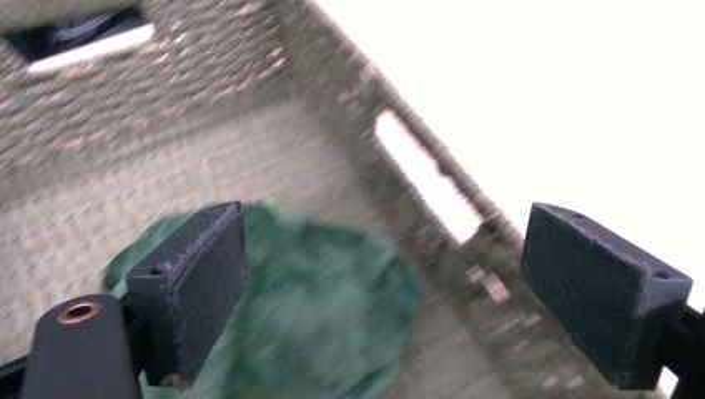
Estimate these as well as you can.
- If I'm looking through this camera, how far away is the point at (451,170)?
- Relative to the camera, the point at (451,170) sits at a depth of 15.4cm.
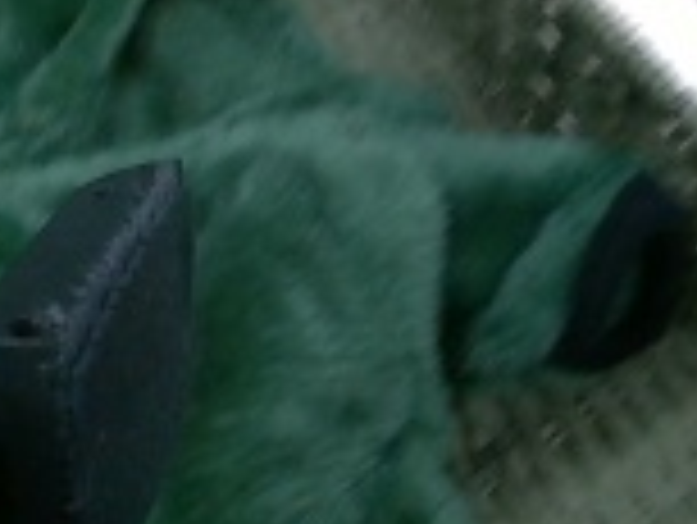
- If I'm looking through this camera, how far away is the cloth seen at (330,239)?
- Relative to the camera, the cloth seen at (330,239) sits at a depth of 16.7cm.
